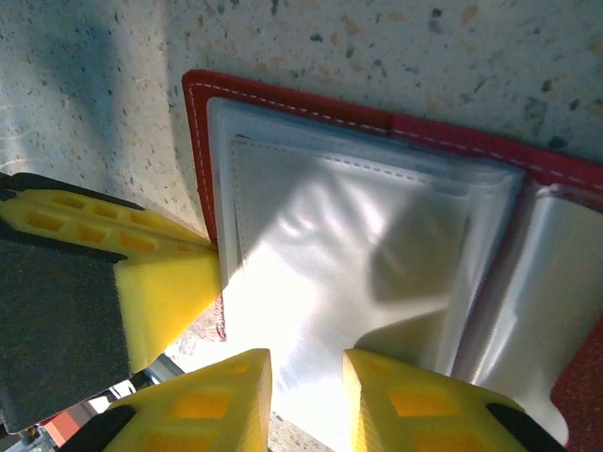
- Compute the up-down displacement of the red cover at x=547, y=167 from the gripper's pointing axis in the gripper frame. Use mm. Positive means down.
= -56
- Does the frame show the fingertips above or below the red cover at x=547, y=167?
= below
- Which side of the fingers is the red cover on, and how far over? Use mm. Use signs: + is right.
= +37
